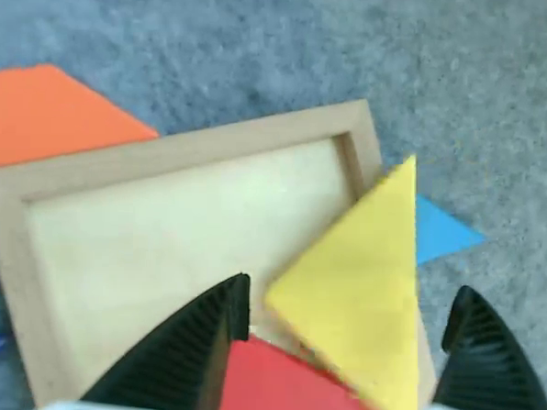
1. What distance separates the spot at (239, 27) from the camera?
Approximately 137 mm.
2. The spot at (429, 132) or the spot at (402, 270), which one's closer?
The spot at (402, 270).
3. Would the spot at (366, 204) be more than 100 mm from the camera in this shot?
Yep.
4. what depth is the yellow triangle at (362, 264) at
Approximately 133 mm.
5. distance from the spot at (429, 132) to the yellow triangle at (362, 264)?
Approximately 60 mm.
